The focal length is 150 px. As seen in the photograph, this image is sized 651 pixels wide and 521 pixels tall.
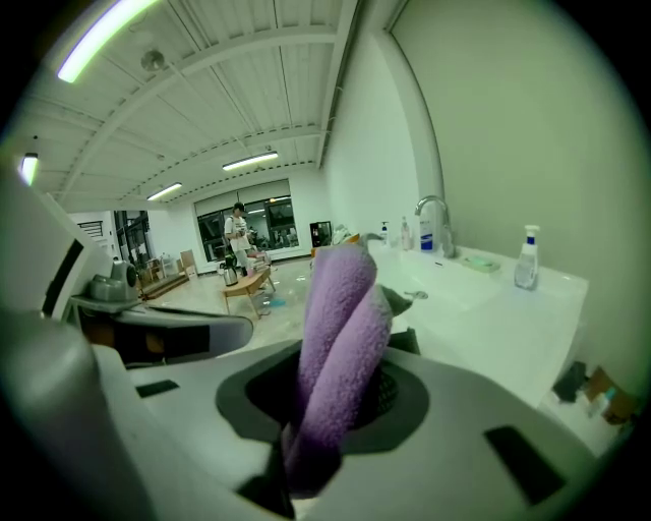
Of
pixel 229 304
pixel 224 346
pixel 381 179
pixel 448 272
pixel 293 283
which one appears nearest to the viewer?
pixel 224 346

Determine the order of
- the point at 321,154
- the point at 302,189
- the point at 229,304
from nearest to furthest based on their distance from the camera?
the point at 229,304
the point at 321,154
the point at 302,189

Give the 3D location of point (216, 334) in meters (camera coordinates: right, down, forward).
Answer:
(-0.079, 0.050, 0.090)

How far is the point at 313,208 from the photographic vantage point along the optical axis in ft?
13.298

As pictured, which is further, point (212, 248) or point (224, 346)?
point (212, 248)

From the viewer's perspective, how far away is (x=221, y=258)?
4.275 m

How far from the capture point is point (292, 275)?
3.186m

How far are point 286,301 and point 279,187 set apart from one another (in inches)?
128.00

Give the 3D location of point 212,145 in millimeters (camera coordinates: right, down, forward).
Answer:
(-2166, -2228, 2055)

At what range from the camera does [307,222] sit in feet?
13.539

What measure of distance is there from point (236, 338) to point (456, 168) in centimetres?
105.0

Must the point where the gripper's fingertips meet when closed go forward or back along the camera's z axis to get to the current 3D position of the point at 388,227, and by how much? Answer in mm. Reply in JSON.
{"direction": "forward", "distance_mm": 794}

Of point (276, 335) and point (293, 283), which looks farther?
point (293, 283)

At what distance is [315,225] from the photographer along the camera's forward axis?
4.184 m

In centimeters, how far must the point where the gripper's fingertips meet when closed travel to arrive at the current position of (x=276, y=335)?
152.9

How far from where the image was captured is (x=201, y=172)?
2793mm

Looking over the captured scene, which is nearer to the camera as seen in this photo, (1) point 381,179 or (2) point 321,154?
(1) point 381,179

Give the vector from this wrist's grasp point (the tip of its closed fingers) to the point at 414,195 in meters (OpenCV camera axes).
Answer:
(0.508, -0.445, 0.673)

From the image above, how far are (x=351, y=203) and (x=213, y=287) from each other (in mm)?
3414

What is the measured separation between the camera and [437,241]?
63.5cm

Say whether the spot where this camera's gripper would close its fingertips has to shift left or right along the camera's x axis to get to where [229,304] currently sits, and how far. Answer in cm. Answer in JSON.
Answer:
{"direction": "left", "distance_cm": 153.5}

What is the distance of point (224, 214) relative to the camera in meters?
3.922

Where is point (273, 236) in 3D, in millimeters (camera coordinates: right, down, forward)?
(-1549, -771, 4205)

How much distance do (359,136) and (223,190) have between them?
417.0cm

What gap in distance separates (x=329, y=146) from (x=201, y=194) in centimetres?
392.4

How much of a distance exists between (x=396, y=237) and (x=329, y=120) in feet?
8.097

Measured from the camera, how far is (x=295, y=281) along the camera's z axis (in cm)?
279.7
